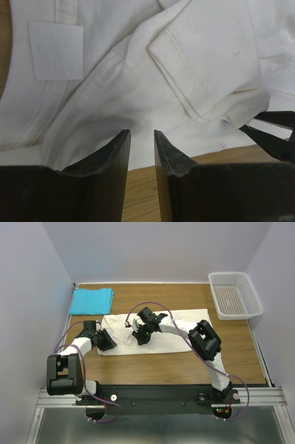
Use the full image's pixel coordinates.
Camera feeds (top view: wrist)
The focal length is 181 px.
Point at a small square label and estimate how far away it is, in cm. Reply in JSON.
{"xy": [56, 51], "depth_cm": 10.1}
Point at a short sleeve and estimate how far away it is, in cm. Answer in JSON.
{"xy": [207, 60], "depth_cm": 14.8}
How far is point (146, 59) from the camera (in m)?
0.126
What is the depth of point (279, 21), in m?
0.184
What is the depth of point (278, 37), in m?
0.196
